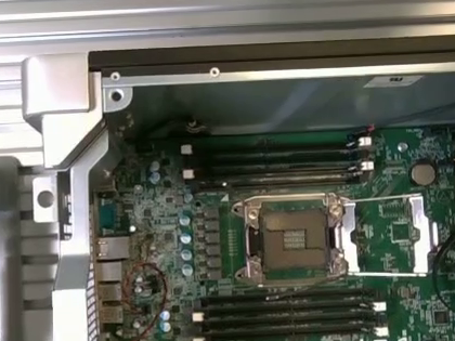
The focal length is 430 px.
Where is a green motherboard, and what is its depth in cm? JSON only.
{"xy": [303, 302], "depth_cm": 35.9}
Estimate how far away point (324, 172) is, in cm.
36.4
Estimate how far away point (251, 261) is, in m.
0.36
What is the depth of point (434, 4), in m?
0.38
